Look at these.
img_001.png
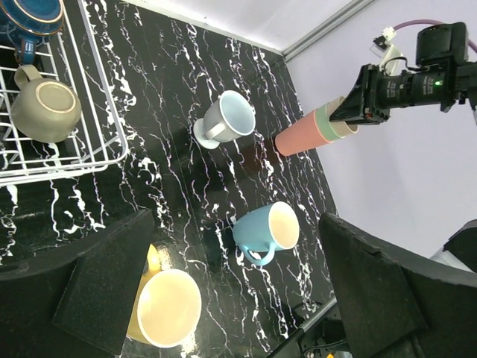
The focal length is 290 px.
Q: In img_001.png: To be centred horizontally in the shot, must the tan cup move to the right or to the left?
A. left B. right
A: B
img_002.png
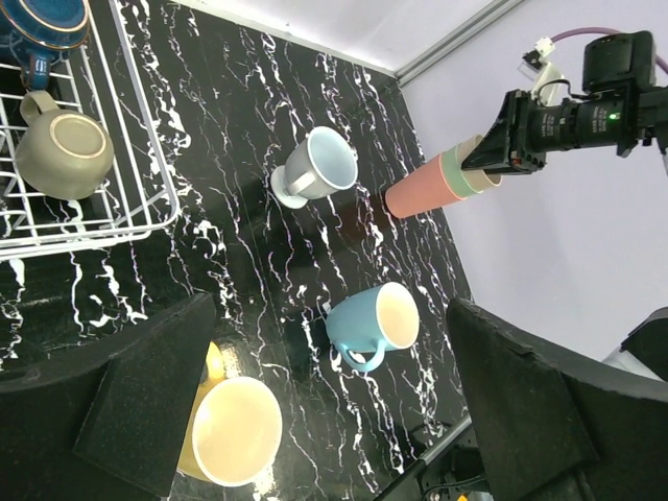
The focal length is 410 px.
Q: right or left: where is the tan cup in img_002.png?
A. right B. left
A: B
